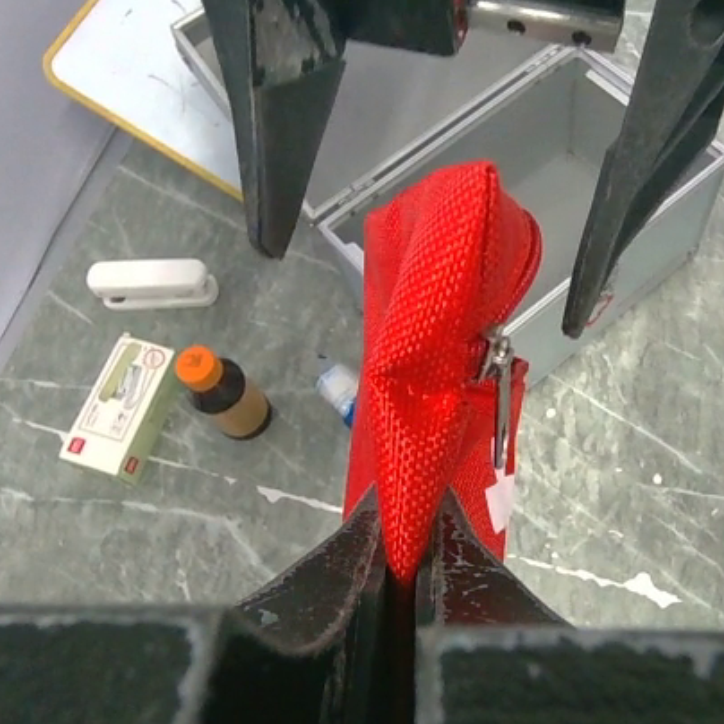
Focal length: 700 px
**Question:** Let me know the depth of the orange cap. [cm]
**Answer:** Seen from the camera, the orange cap lies at a depth of 48.9 centimeters.

**Question:** How broad is the orange cap, in cm?
**Answer:** The width of the orange cap is 3.1 centimeters.

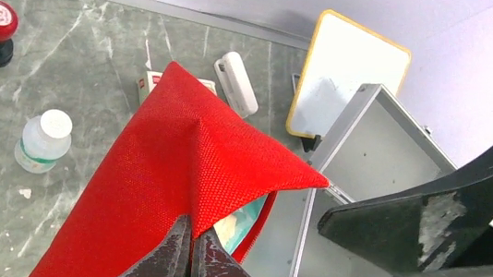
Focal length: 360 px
**Question:** Let me know the depth of the white bottle seen at column 44, row 141. [cm]
**Answer:** Seen from the camera, the white bottle seen at column 44, row 141 lies at a depth of 34.1 centimeters.

**Question:** How broad is the white bottle seen at column 44, row 141, in cm?
**Answer:** The width of the white bottle seen at column 44, row 141 is 4.5 centimeters.

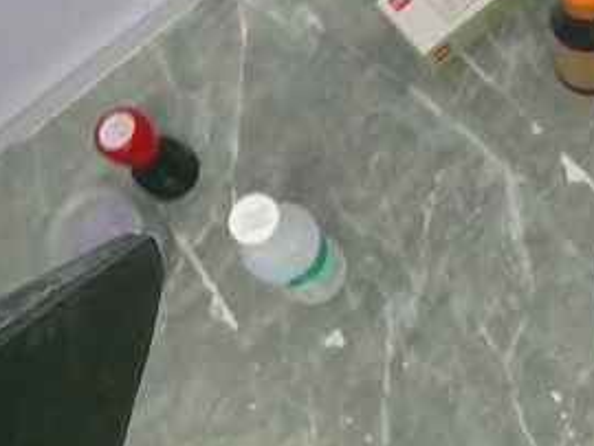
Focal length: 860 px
**Question:** Let me know the depth of the white bottle seen at column 284, row 244. [cm]
**Answer:** Seen from the camera, the white bottle seen at column 284, row 244 lies at a depth of 46.4 centimeters.

